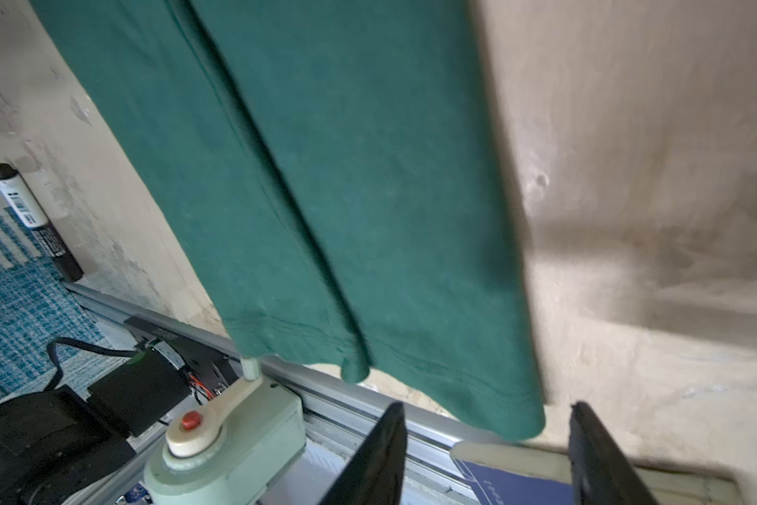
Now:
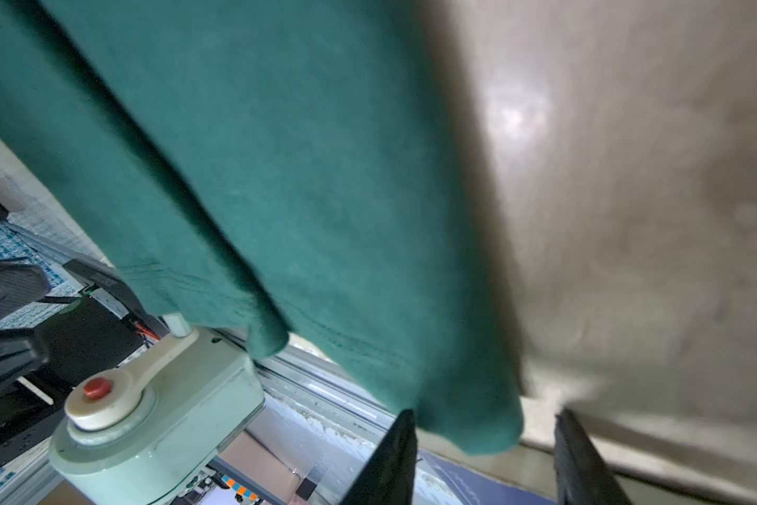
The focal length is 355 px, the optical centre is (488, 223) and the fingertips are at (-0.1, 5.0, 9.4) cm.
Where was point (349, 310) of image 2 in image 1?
[430, 343]
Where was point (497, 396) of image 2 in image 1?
[530, 395]
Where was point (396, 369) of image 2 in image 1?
[461, 383]
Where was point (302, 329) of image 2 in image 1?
[383, 362]
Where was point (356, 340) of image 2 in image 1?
[433, 364]
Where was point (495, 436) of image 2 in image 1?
[526, 425]
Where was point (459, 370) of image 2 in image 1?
[505, 380]
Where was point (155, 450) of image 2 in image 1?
[227, 478]
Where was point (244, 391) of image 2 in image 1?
[293, 433]
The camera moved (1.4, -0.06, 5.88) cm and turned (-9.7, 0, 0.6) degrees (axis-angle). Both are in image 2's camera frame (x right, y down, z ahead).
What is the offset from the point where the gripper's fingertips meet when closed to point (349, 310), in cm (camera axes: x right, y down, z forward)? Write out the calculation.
In image 1: (430, 343)
Lens distortion: small
Corrected for the turn = (430, 343) rotated by (9.7, 0, -0.6) degrees = (433, 280)
Disparity in x = 433 - 349 = 84 px
Pixels from centre = 433 - 488 = -55 px
Depth = (focal length * move right - pixels from centre * move ahead) / disparity = (355 * 1.4 - (-55) * 5.88) / 84 = (497 - (-323.4)) / 84 = 820.4 / 84 = 9.8 cm
Right of the camera ~ -3.8 cm
Down from the camera ~ 2.2 cm
Offset = (right, down, depth) - fingertips = (-3.8, 2.2, 9.8) - (-0.1, 5.0, 9.4) = (-3.7, -2.8, 0.4) cm
Between the fingers? no
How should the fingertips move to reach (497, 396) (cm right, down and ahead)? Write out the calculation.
In image 1: (530, 395)
Lens distortion: small, but non-square pixels can throw off triangulation
Estimated depth ~ 9.2 cm
Right of the camera ~ 0.2 cm
Down from the camera ~ 4.2 cm
Offset = (right, down, depth) - fingertips = (0.2, 4.2, 9.2) - (-0.1, 5.0, 9.4) = (0.3, -0.8, -0.2) cm
Between the fingers? yes
